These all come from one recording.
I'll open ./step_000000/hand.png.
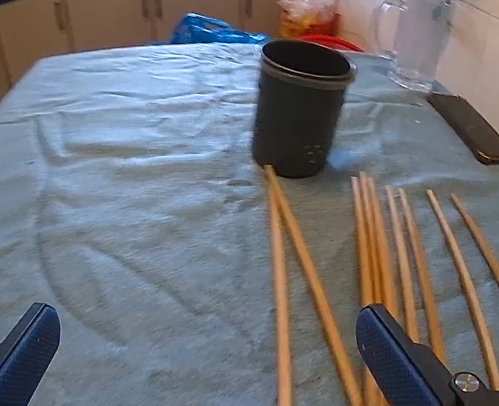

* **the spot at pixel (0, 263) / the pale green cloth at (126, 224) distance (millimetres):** 104
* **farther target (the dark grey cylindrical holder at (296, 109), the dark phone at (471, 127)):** dark phone
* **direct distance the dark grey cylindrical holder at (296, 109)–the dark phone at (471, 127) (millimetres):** 314
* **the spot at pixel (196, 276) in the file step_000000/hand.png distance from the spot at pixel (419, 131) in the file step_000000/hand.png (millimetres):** 332
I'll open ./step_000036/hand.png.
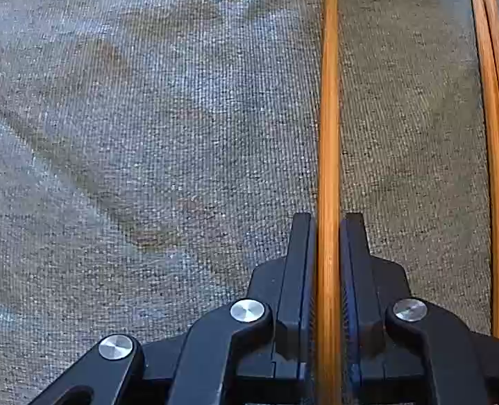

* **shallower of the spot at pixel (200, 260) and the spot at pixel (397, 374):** spot at pixel (397, 374)
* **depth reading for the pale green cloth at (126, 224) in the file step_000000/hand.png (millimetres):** 255
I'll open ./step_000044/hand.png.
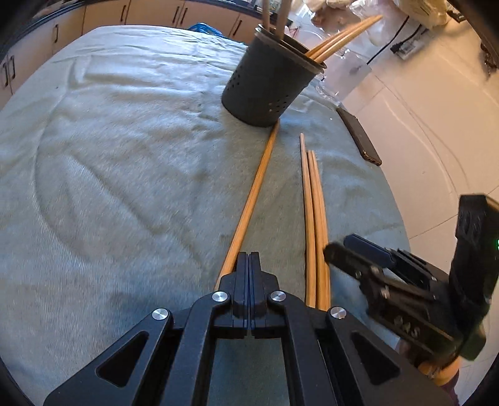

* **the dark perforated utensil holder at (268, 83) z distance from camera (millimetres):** 153
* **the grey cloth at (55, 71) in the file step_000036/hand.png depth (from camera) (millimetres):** 143
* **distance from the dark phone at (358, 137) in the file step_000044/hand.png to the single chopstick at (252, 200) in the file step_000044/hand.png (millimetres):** 339
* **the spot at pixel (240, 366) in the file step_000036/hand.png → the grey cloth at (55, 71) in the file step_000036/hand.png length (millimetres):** 125
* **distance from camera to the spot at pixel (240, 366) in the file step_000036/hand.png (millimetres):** 75
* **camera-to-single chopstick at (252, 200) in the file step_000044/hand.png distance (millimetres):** 152
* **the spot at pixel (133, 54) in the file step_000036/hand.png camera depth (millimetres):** 148
